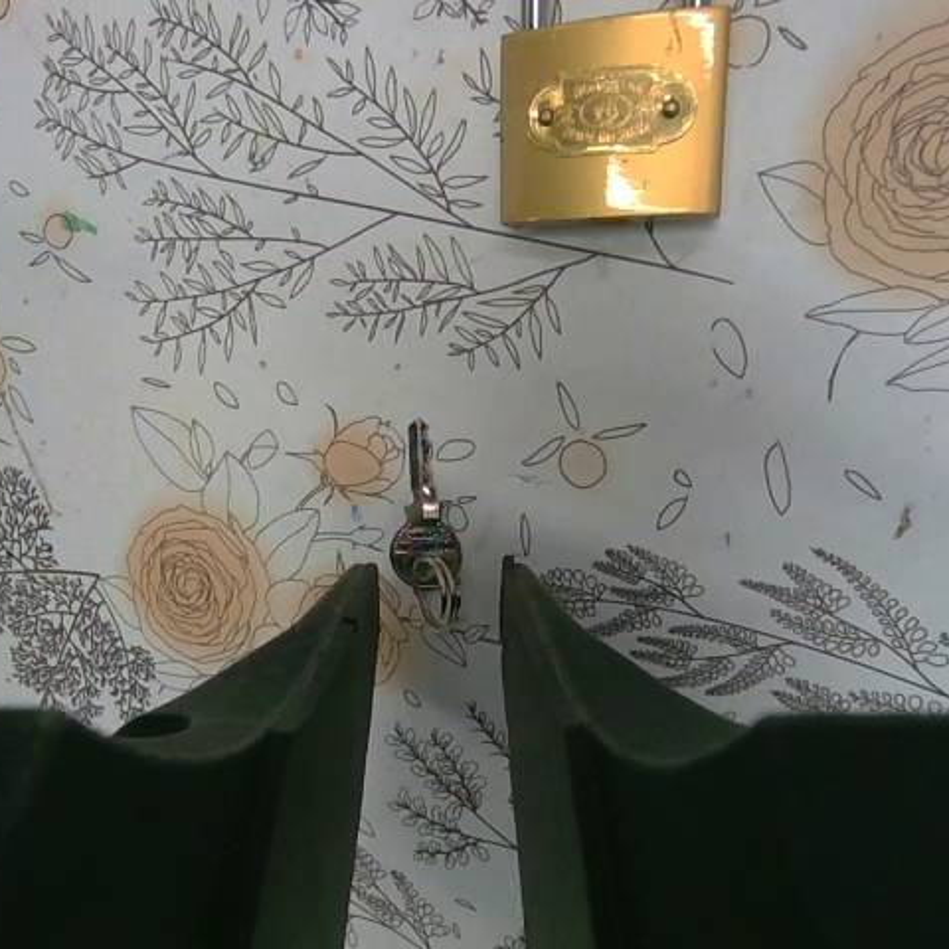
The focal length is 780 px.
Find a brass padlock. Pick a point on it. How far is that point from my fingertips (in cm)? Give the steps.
Where the fingertips would meet: pixel (438, 583), depth ≈ 14.9 cm
Brass padlock: pixel (613, 99), depth ≈ 12.4 cm
Ahead = object depth - fingertip depth = 12.4 - 14.9 = -2.5 cm
Right of the fingertips ≈ 2.8 cm
Down from the fingertips ≈ -8.1 cm
Straight-line distance = √(ahead² + right² + down²) = √((-2.5)² + 2.8² + (-8.1)²) = 8.9 cm
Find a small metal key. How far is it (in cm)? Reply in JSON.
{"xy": [426, 552], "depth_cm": 16.0}
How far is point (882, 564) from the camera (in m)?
0.134
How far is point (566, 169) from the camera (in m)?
0.129
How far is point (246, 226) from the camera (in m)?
0.163
